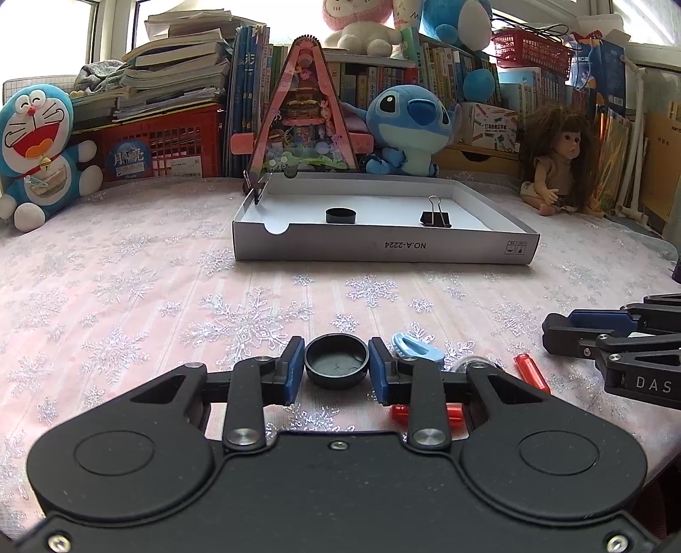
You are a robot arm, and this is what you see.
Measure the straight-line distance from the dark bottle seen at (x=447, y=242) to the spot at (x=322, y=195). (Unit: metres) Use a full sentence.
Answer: This image doesn't seem to have a dark bottle in it.
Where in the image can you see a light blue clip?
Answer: (x=419, y=347)
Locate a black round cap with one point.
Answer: (x=336, y=360)
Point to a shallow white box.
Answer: (x=383, y=251)
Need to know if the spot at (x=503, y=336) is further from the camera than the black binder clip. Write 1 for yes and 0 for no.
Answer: 0
